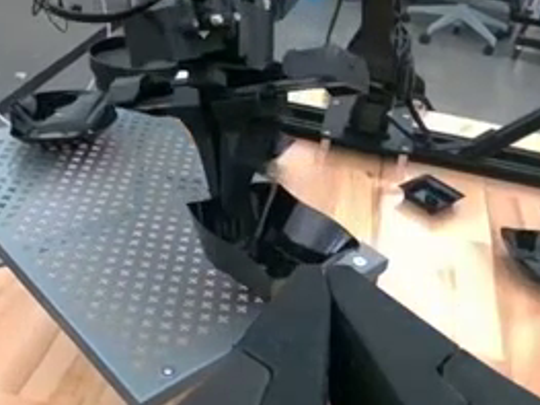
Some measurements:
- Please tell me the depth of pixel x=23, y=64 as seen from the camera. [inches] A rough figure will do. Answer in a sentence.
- The range from the camera to pixel x=23, y=64 is 122 in.
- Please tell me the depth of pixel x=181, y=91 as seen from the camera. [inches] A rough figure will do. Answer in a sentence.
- The range from the camera to pixel x=181, y=91 is 17 in.
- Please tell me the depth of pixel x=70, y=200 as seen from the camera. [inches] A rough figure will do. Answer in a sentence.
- The range from the camera to pixel x=70, y=200 is 20 in.
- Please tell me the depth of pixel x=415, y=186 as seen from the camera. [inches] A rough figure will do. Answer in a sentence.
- The range from the camera to pixel x=415, y=186 is 33 in.
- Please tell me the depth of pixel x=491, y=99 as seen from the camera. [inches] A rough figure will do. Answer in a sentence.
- The range from the camera to pixel x=491, y=99 is 130 in.
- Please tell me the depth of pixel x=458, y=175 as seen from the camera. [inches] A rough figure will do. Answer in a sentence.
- The range from the camera to pixel x=458, y=175 is 36 in.
